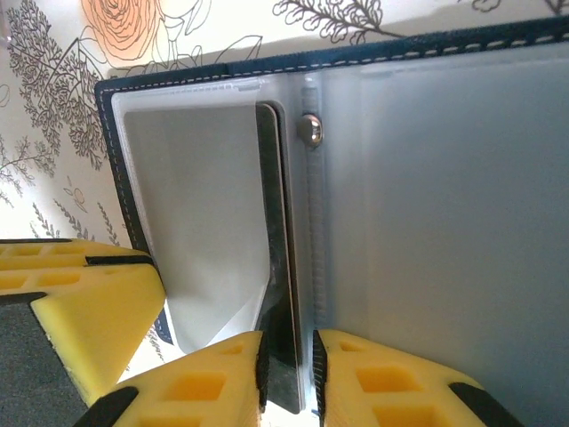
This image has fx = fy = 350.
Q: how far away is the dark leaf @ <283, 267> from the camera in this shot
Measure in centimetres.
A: 8.1 cm
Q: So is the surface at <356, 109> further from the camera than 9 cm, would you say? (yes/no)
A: No
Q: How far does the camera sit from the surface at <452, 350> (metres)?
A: 0.072 m
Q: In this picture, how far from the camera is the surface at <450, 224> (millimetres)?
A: 65 mm
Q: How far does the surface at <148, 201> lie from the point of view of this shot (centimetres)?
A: 10.6 cm
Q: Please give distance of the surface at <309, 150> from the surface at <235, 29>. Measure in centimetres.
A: 3.7 cm
